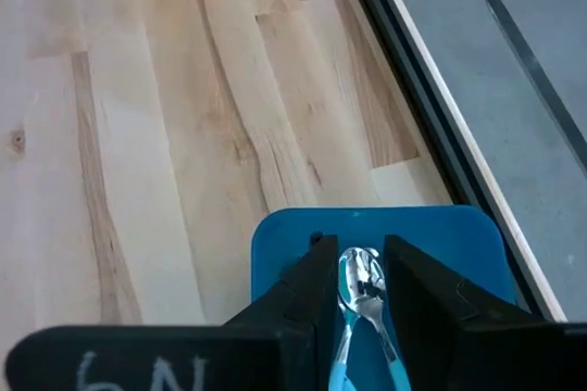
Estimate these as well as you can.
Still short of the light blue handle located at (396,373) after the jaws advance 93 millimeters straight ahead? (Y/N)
N
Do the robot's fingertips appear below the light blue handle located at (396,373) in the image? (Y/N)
N.
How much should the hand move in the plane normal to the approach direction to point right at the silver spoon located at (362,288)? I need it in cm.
0.6 centimeters to the right / 7.1 centimeters down.
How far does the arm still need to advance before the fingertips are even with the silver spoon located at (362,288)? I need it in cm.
Approximately 8.0 centimeters.
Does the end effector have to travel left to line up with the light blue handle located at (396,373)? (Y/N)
N
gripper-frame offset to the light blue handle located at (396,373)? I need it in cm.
2.5 centimeters to the right / 11.6 centimeters down / 6.0 centimeters forward.
